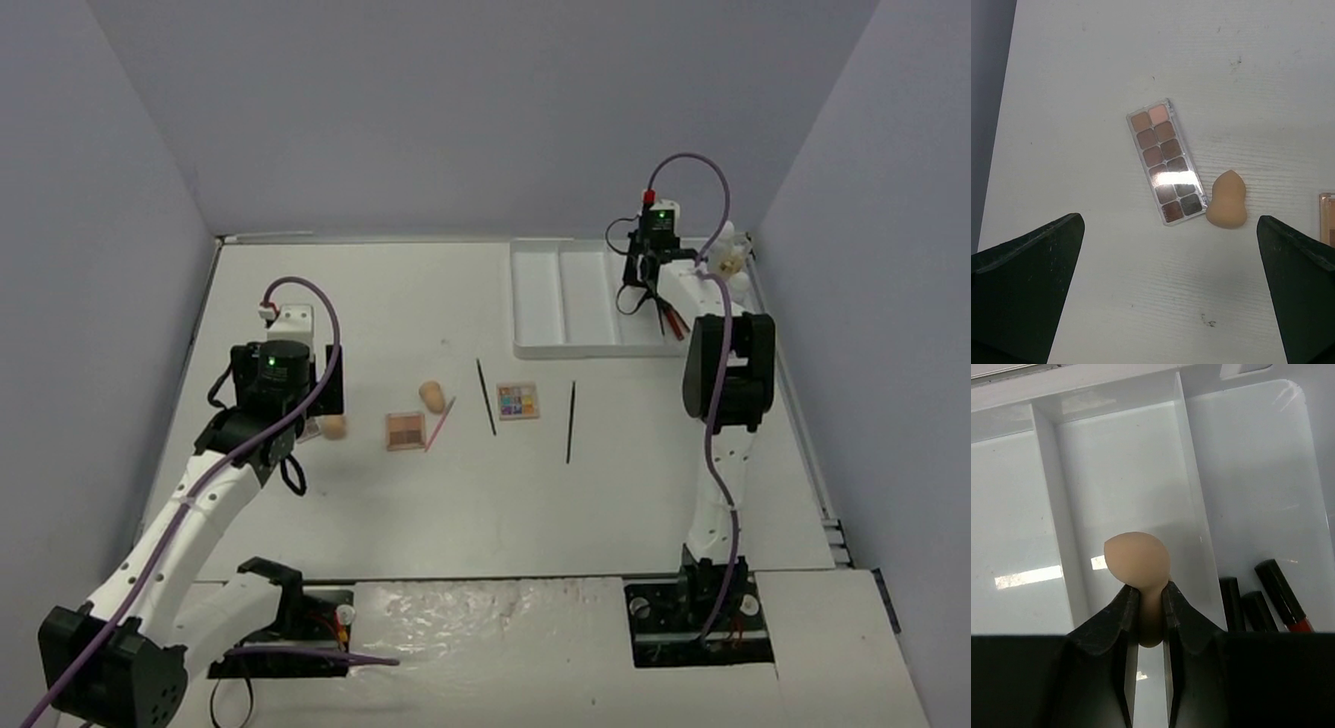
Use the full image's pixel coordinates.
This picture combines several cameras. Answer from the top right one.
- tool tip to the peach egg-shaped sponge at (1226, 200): 133 millimetres
